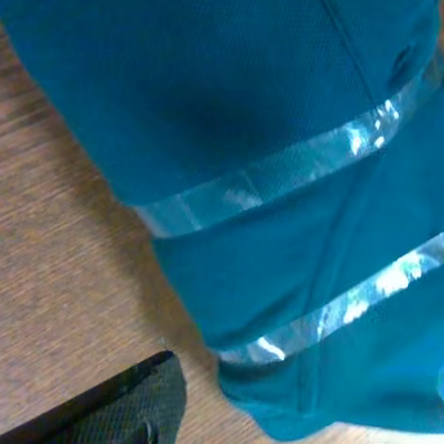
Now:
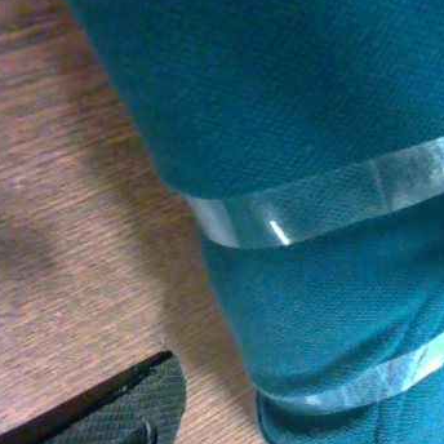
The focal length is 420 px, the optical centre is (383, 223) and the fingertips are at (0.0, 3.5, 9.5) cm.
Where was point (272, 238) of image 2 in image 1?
[189, 227]
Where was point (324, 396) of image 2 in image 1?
[252, 348]
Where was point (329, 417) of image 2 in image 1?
[263, 367]
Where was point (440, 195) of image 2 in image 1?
[299, 188]
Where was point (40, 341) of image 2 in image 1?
[55, 325]
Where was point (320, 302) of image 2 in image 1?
[233, 272]
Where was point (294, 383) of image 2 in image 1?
[228, 338]
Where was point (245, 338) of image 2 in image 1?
[188, 307]
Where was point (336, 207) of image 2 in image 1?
[226, 202]
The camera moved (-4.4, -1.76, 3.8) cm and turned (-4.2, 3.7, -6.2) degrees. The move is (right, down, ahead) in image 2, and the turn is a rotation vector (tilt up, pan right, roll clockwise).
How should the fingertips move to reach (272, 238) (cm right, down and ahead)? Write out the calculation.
Same point in image 1: (189, 227)
Lens distortion: small
With the camera's turn undone = (189, 227) rotated by (4.2, -3.7, 6.2) degrees = (157, 173)
Parallax in x = 157 - 272 = -115 px
Pixels from centre = 157 - 383 = -226 px
Depth = (focal length · move right - pixels from centre · move ahead) / parallax = (420 · (-4.4) - (-226) · 3.8) / (-115) = (-1848 - (-858.8)) / (-115) = -989.2 / (-115) = 8.6 cm
Right of the camera = (x - centre x) · depth / focal length = (272 - 383) · 8.6 / 420 = -2.3 cm
Down from the camera = (y - centre y) · depth / focal length = (238 - 223) · 8.6 / 420 = 0.3 cm
From the fingertips = (right, down, depth) - fingertips = (-2.3, 0.3, 8.6) - (0.0, 3.5, 9.5) = (-2.3, -3.2, -0.9) cm
Is that point where the fingertips would close? no
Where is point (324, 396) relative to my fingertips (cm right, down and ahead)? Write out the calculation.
Same point in image 1: (252, 348)
Lens distortion: small
With the camera's turn undone = (252, 348) rotated by (4.2, -3.7, 6.2) degrees = (213, 301)
Parallax in x = 213 - 324 = -111 px
Pixels from centre = 213 - 383 = -170 px
Depth = (focal length · move right - pixels from centre · move ahead) / parallax = (420 · (-4.4) - (-170) · 3.8) / (-111) = (-1848 - (-646)) / (-111) = -1202 / (-111) = 10.8 cm
Right of the camera = (x - centre x) · depth / focal length = (324 - 383) · 10.8 / 420 = -1.5 cm
Down from the camera = (y - centre y) · depth / focal length = (396 - 223) · 10.8 / 420 = 4.4 cm
From the fingertips = (right, down, depth) - fingertips = (-1.5, 4.4, 10.8) - (0.0, 3.5, 9.5) = (-1.5, 0.9, 1.3) cm
Is that point where the fingertips would close? maybe
